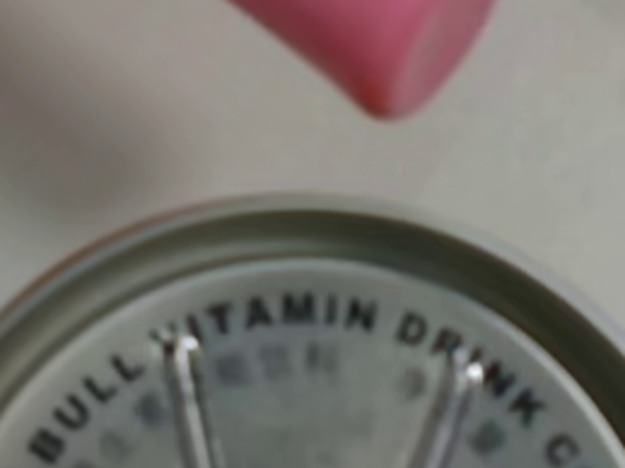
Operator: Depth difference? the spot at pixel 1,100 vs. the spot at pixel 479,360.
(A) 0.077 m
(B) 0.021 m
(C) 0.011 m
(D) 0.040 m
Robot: (A) 0.077 m
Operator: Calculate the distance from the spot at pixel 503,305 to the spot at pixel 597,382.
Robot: 0.008 m
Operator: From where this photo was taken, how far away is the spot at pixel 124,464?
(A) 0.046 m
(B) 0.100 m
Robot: (B) 0.100 m
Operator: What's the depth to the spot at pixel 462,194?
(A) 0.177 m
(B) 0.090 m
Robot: (A) 0.177 m
